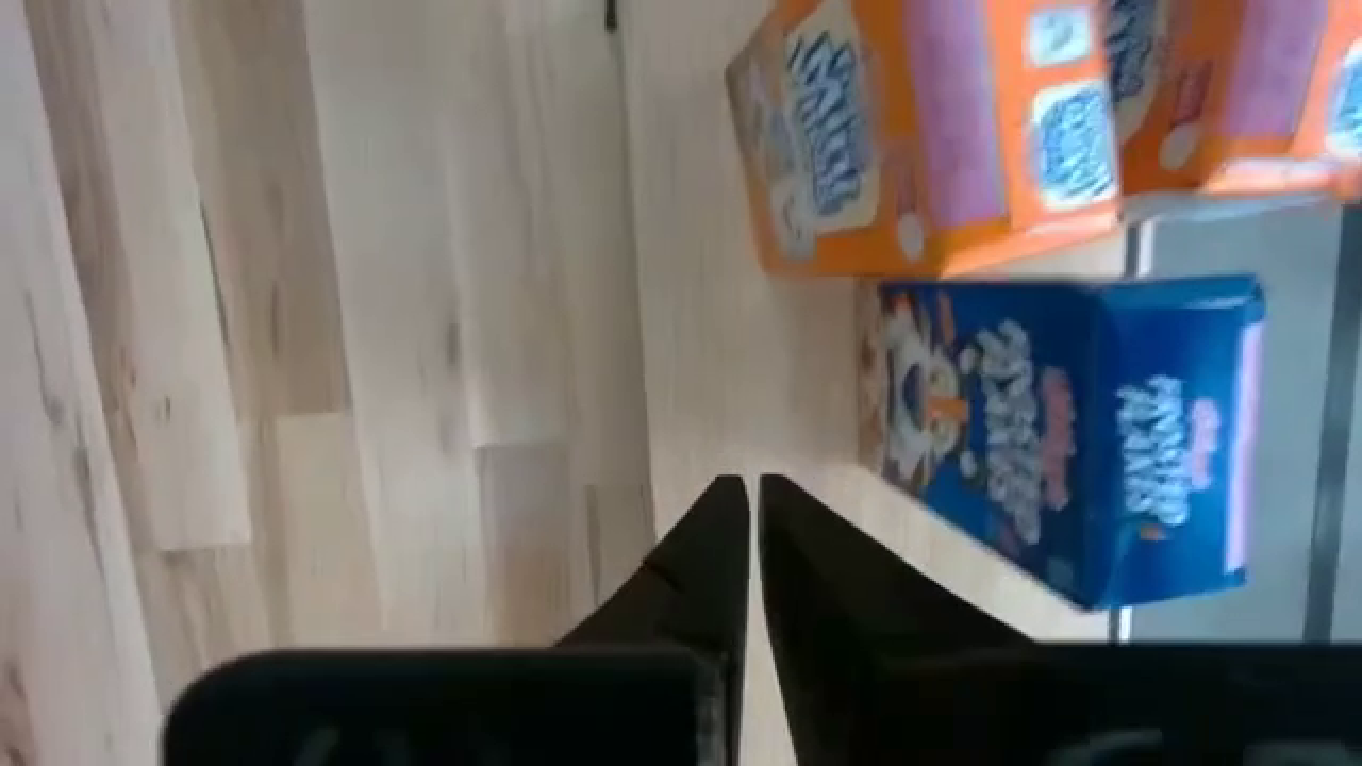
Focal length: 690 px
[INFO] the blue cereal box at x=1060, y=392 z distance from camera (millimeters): 152
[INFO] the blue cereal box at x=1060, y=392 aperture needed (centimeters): 7.1
